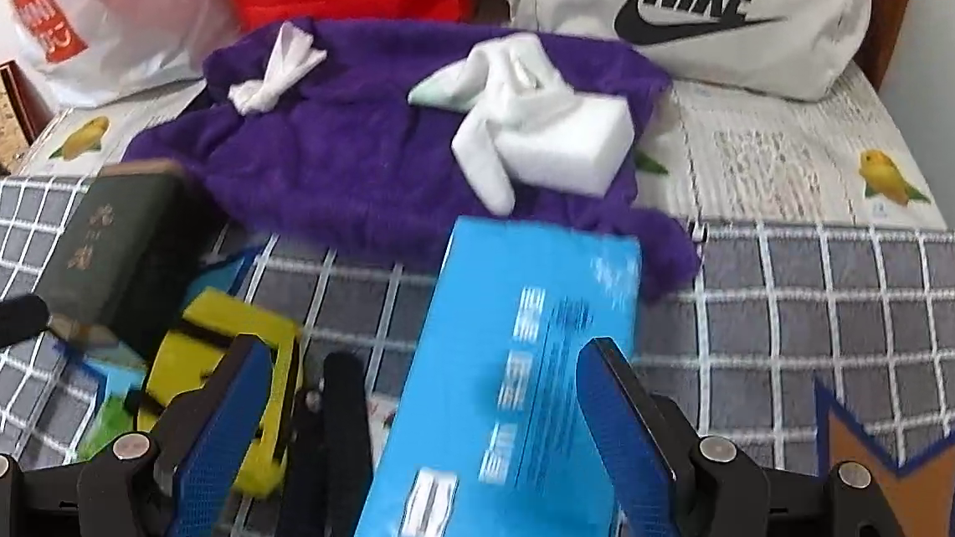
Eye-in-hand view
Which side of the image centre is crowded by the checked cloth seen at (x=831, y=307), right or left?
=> right
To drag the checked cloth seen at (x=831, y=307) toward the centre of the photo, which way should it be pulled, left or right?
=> left
